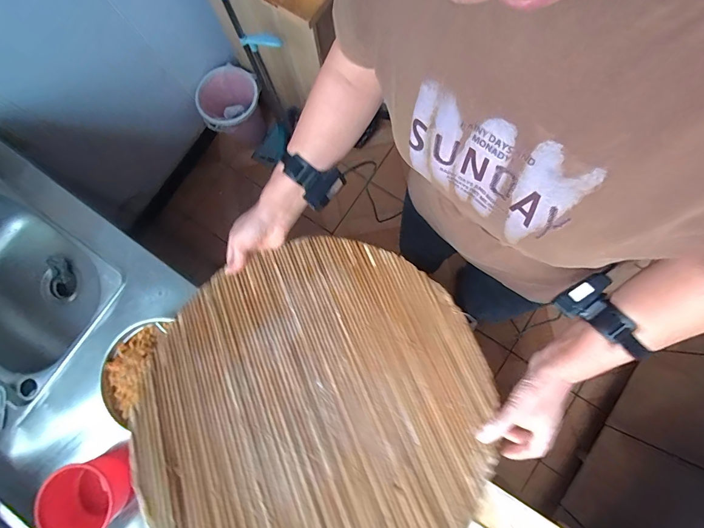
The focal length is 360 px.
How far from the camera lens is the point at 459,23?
9.83 inches

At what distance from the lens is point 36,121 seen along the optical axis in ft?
3.703

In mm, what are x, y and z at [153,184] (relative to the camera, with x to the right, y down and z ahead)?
(-898, -358, 1615)

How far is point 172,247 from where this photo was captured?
149.6 centimetres

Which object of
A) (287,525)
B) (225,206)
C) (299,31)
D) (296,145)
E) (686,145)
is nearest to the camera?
(686,145)

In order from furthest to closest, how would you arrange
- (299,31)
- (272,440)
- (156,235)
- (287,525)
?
(156,235) > (299,31) > (272,440) > (287,525)

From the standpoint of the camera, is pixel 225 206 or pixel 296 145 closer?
pixel 296 145

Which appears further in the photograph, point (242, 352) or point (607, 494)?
point (607, 494)

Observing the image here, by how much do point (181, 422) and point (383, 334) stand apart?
32.3cm

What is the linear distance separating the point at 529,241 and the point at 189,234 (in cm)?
149.3

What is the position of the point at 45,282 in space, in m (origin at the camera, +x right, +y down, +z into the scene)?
(-0.850, 0.051, 0.990)

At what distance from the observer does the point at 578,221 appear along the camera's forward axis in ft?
0.938

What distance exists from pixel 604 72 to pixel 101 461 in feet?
3.265

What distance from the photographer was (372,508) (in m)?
0.475

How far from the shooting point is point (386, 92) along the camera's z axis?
1.213ft

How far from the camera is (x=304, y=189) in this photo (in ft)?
1.870

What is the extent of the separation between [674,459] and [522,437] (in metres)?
0.993

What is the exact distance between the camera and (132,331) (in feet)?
2.392

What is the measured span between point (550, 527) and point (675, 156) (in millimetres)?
738

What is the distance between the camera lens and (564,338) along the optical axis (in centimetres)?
48.2

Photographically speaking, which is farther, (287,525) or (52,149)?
(52,149)

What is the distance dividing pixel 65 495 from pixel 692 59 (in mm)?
1015

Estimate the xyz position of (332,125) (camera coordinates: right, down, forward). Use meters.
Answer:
(-0.029, -0.209, 0.542)
